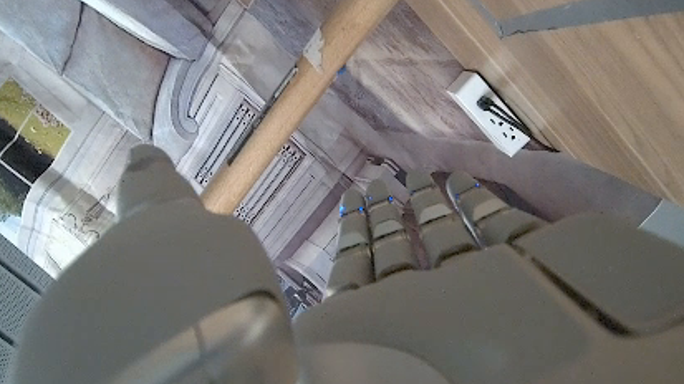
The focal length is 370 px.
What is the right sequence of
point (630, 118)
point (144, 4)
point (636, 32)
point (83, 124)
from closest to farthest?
point (636, 32), point (630, 118), point (144, 4), point (83, 124)

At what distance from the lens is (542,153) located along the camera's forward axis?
0.68m

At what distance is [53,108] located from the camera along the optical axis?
2.209 feet

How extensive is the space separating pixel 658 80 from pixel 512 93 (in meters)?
0.31

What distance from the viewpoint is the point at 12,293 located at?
1.33 metres

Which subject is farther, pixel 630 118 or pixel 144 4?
pixel 144 4

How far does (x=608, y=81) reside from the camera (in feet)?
0.93

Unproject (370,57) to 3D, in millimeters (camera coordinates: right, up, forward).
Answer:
(47, 214, 631)

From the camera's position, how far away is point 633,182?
40.8 centimetres

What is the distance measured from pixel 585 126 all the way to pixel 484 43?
14.7 cm

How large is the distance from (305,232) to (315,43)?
51.2 centimetres

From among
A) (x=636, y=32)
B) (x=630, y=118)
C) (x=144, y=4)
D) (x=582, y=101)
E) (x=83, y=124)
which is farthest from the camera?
(x=83, y=124)

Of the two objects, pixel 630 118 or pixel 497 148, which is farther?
pixel 497 148

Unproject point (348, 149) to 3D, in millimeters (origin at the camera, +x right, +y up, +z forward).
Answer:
(10, 70, 658)

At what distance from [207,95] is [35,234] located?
18.09 inches

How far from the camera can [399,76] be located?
0.64m

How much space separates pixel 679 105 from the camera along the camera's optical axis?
23.3 centimetres

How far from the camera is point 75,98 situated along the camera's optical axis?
26.58 inches

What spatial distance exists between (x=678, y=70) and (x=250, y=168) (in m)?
0.25

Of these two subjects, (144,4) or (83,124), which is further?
(83,124)

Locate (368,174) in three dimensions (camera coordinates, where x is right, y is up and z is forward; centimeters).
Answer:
(4.7, 3.0, 67.5)

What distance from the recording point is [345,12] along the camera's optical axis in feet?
0.66

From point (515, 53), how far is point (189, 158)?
0.57 meters
